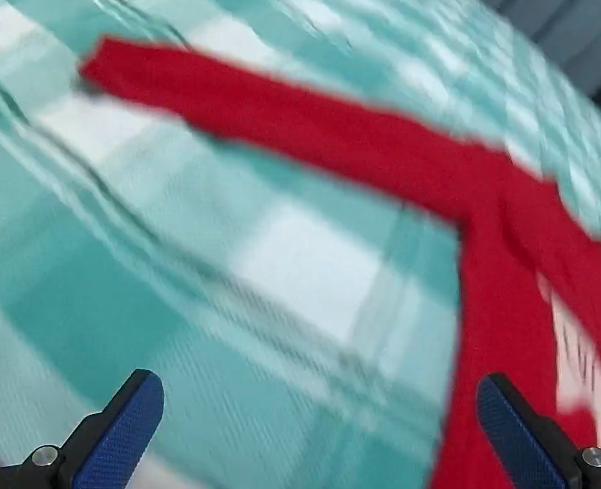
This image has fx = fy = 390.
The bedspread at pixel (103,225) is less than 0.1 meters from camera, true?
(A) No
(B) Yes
(A) No
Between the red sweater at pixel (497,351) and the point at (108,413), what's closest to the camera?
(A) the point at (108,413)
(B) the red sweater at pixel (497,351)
(A) the point at (108,413)
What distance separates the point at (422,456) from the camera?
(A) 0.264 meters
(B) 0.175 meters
(B) 0.175 meters
